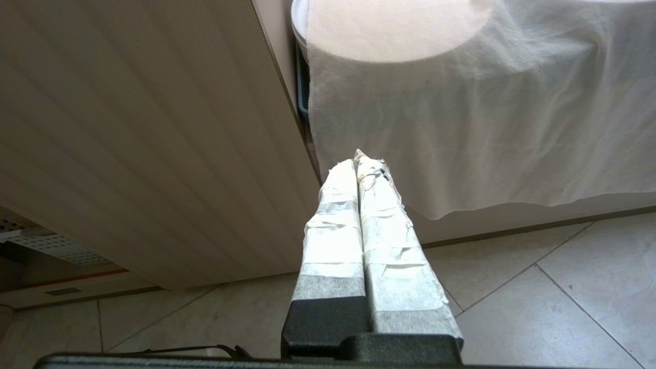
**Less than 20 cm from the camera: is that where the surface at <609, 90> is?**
no

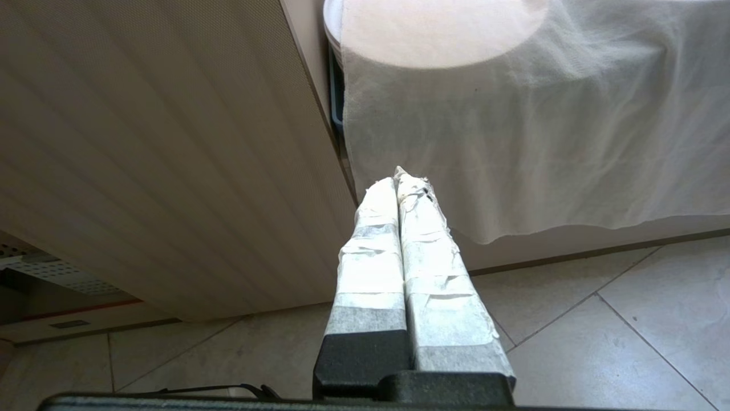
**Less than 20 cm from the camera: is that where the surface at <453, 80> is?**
no

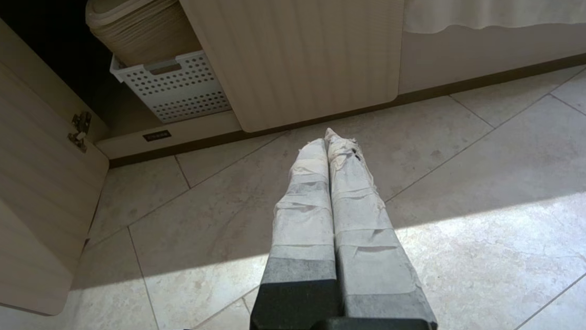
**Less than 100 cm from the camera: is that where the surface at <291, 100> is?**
yes

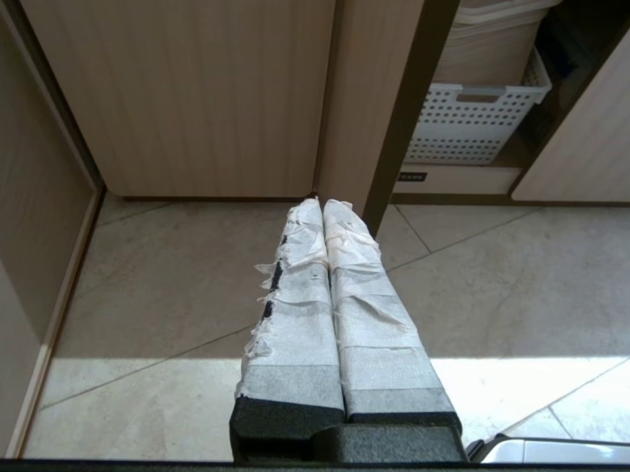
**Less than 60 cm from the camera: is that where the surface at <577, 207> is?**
no

